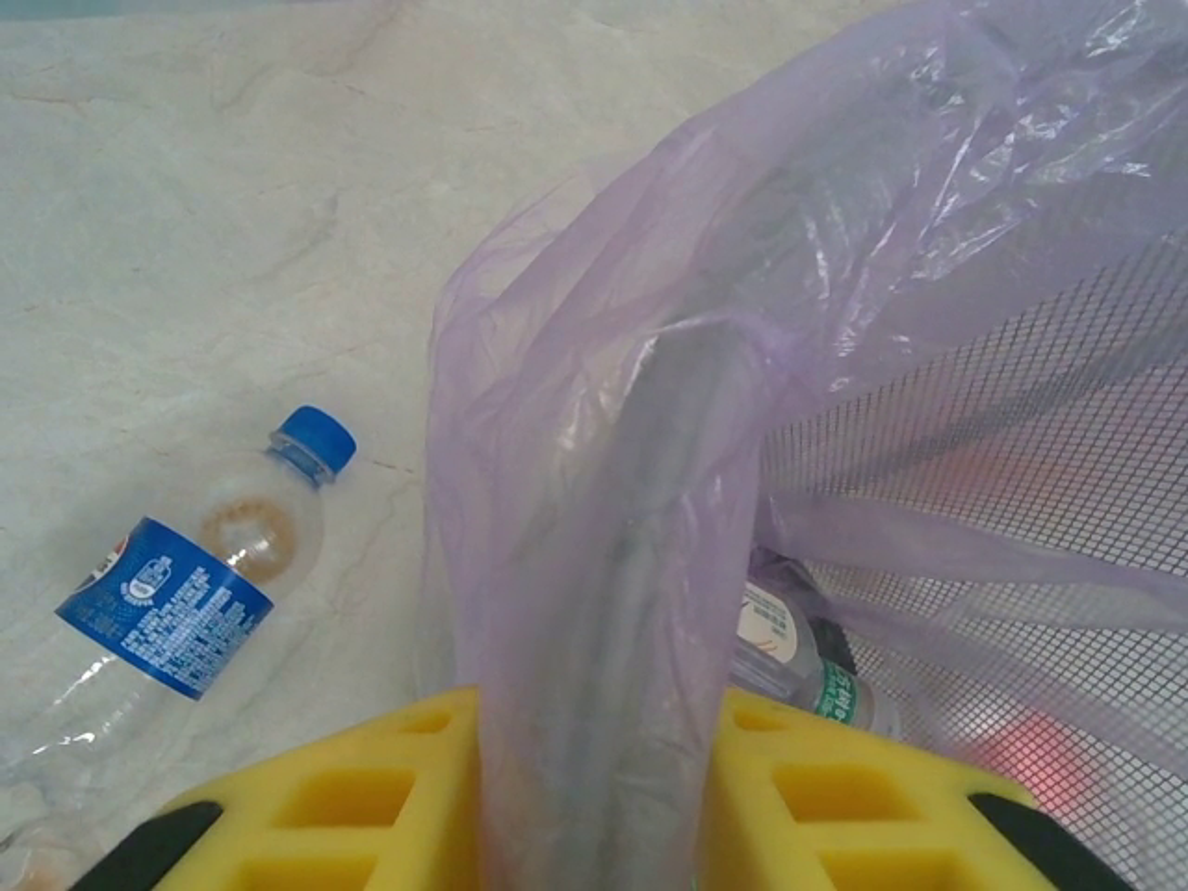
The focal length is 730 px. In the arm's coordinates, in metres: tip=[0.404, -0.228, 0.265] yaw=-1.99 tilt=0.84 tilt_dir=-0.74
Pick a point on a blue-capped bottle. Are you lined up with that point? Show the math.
Blue-capped bottle: pixel (158, 620)
Where the gripper would land if lowered straight down: (397, 706)
Gap right in the image: about -0.086 m
Gap up in the image: about 0.028 m
Image right, in the arm's axes = (cos(yaw), sin(yaw)) = (cos(-1.99), sin(-1.99)) = (-0.407, -0.913)
Image up, in the arm's axes = (-sin(yaw), cos(yaw)) = (0.913, -0.407)
Move = gap right * image right + gap up * image up = -0.086 * (-0.407, -0.913) + 0.028 * (0.913, -0.407) = (0.061, 0.067) m
Target = tip + move = (0.404, -0.228) + (0.061, 0.067) = (0.465, -0.161) m
Length of the move = sqrt(0.061^2 + 0.067^2) = 0.091 m
Lined up (within 0.02 m)? 0.091 >= 0.02, so no
